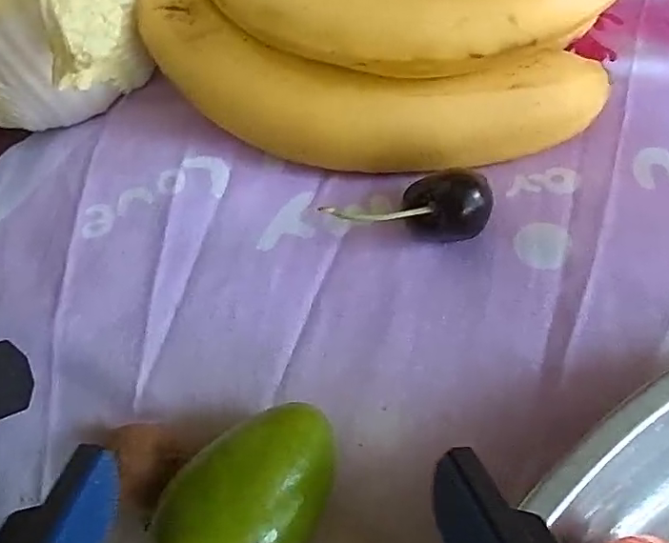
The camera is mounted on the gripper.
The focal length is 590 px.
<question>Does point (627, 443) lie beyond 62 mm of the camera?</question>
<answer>Yep.</answer>
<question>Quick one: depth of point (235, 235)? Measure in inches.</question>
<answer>7.4 in.</answer>
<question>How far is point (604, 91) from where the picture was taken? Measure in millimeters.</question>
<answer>191 mm.</answer>
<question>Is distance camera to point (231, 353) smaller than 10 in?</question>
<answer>Yep.</answer>
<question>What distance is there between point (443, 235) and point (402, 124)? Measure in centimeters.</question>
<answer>3.8 cm.</answer>
